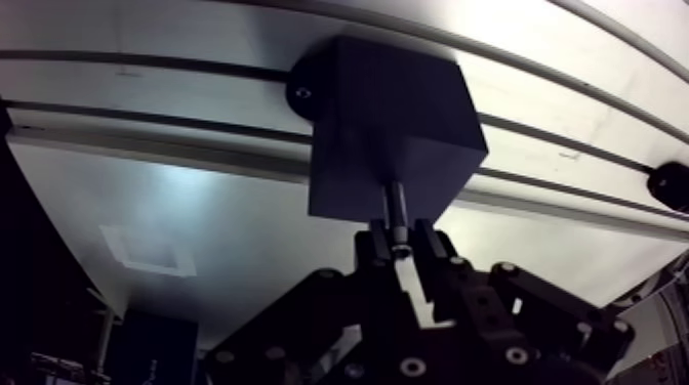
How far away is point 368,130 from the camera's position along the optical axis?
0.168 m

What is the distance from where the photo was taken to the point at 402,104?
0.179 m

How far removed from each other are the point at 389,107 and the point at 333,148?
1.26 inches

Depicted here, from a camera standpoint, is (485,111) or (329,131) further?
(485,111)

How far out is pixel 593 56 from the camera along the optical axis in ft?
0.649

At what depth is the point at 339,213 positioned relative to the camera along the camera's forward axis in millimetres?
214

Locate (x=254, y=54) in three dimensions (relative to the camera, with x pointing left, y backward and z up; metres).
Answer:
(0.043, -0.214, 0.082)

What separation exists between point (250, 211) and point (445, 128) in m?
0.191

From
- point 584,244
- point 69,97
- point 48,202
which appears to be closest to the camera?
point 69,97

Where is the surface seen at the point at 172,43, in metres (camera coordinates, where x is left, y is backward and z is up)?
(0.092, -0.205, 0.090)

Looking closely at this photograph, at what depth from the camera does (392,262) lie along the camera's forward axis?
138mm

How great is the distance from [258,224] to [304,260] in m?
0.074

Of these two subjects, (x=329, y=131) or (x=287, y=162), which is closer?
(x=329, y=131)

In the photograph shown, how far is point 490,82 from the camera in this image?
224 millimetres

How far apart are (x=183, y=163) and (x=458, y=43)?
0.668 ft

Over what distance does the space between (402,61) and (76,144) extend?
24.4cm

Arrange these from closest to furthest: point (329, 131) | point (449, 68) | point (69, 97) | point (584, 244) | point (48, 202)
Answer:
1. point (329, 131)
2. point (449, 68)
3. point (69, 97)
4. point (48, 202)
5. point (584, 244)

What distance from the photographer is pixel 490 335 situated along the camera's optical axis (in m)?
0.089

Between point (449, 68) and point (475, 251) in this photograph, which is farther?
point (475, 251)

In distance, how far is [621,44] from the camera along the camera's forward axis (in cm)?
18.7

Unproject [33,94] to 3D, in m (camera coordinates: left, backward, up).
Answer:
(0.223, -0.227, 0.077)

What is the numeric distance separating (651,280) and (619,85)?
43.5cm

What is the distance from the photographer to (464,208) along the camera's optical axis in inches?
12.32
